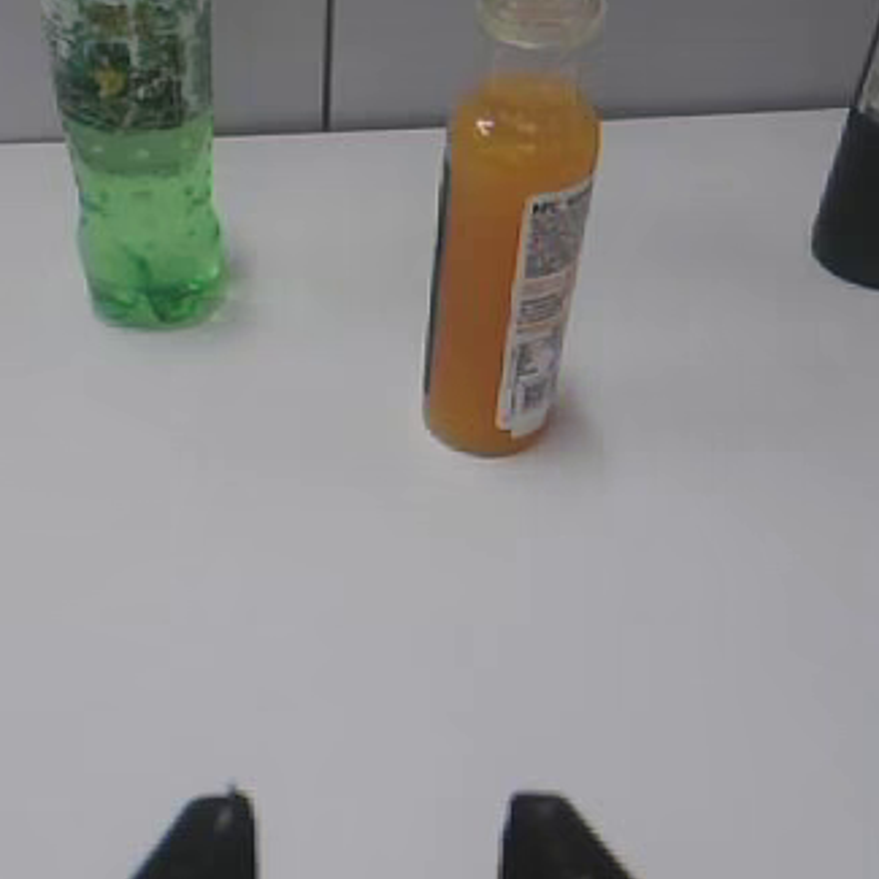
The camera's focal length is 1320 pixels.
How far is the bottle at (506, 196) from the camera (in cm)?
44.3
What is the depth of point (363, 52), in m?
0.67
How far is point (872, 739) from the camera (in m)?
0.43
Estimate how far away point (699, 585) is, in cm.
48.0
